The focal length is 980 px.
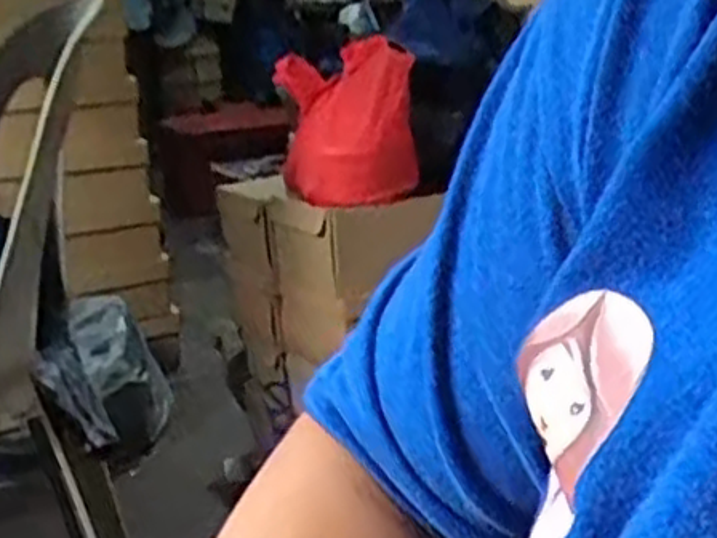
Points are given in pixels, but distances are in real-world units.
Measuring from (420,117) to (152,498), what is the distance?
33.69 inches

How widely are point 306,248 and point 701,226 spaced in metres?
0.939

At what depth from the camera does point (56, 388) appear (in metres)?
1.009

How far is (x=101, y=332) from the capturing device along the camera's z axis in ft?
5.516

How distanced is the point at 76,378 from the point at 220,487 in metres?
0.652

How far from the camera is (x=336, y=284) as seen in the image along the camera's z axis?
1.140 metres

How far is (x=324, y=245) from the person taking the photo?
110.7 cm

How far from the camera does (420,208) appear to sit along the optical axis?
1.205 meters

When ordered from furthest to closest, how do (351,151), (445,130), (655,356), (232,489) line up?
(232,489)
(445,130)
(351,151)
(655,356)

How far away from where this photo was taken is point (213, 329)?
224.3 cm

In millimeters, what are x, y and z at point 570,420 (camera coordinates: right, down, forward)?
(42, 30, 196)

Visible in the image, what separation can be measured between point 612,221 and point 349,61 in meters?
0.928

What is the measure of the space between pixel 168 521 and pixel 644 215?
160.1 cm

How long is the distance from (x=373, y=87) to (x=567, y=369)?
92.3 centimetres

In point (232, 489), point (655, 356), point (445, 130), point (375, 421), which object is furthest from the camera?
point (232, 489)

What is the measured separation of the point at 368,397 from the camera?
0.309 metres

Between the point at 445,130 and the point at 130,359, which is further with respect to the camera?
the point at 130,359

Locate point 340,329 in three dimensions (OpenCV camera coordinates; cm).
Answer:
(-2.1, 7.0, 114.2)

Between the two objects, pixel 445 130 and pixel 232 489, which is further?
pixel 232 489

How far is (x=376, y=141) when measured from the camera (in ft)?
3.632

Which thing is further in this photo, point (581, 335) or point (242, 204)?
point (242, 204)

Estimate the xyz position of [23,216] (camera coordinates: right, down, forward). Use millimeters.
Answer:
(-300, -47, 893)

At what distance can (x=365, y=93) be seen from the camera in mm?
1098
